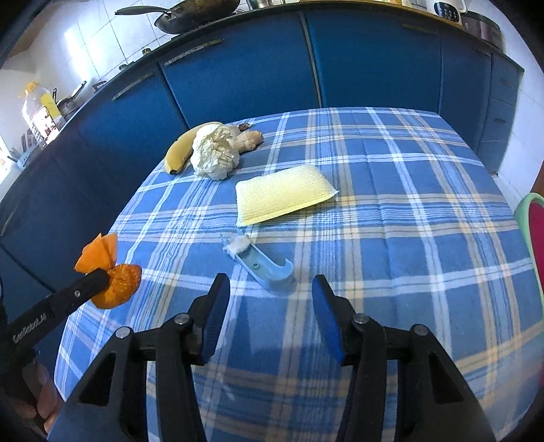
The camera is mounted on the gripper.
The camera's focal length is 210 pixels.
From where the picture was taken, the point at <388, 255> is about 13.8 centimeters away.
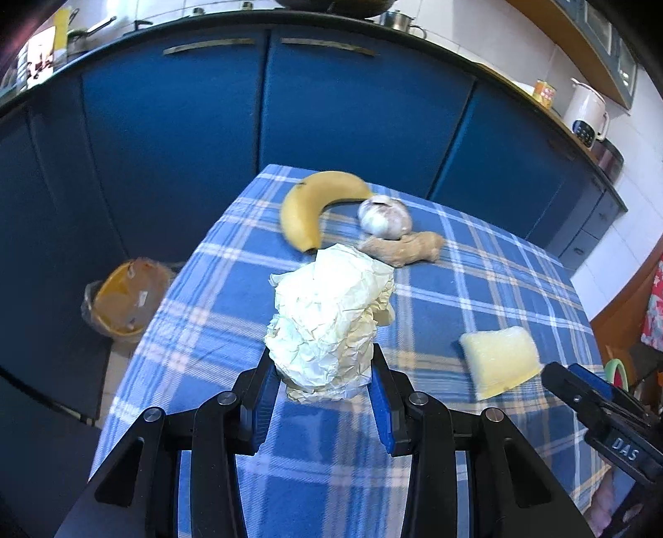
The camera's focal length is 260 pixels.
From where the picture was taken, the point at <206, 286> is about 18.4 centimeters away.
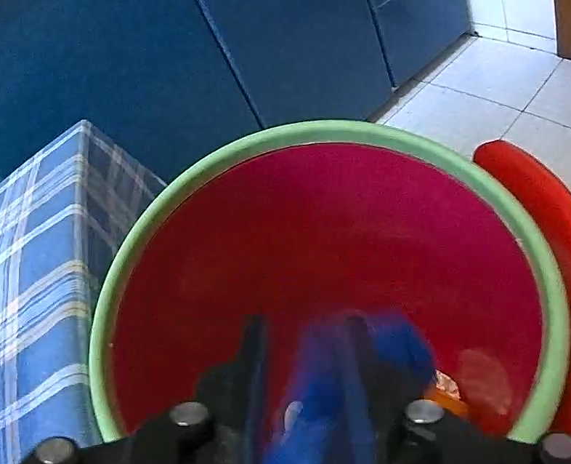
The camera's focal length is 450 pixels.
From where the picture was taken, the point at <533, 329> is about 19.6 centimeters away.
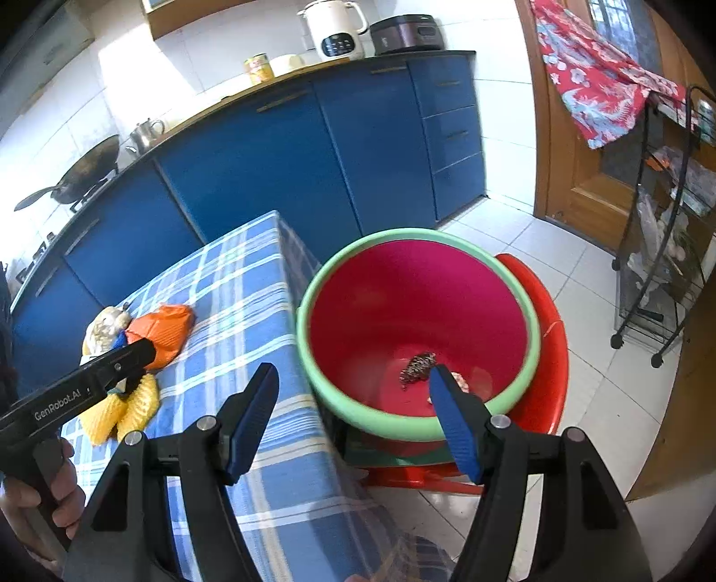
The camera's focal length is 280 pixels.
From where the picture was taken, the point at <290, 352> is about 23.8 centimeters away.
